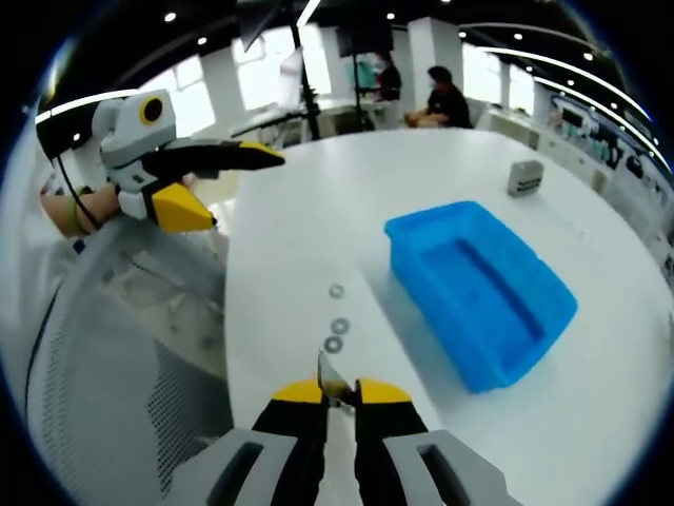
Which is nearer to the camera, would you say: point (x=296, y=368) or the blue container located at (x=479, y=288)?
Checking point (x=296, y=368) against the blue container located at (x=479, y=288), the one with less depth is point (x=296, y=368).
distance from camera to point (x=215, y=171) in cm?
The estimated depth of point (x=215, y=171) from the camera is 18.0 cm.
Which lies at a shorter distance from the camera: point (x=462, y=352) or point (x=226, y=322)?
Weighing point (x=462, y=352) against point (x=226, y=322) for camera distance, the nearer is point (x=462, y=352).
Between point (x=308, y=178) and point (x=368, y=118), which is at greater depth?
Ranking point (x=308, y=178) and point (x=368, y=118) by depth, the farther comes out as point (x=368, y=118).
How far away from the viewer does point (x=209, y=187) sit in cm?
The distance from the camera to point (x=209, y=187) is 253.5 cm.
